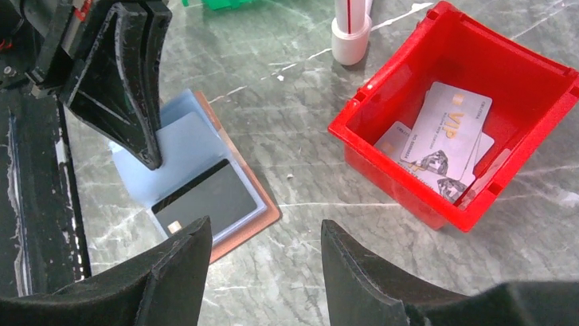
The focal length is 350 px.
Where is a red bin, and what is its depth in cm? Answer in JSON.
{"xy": [538, 92], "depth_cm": 29.0}
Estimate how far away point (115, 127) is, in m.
0.28
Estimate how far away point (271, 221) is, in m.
0.32
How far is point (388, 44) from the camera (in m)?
0.36
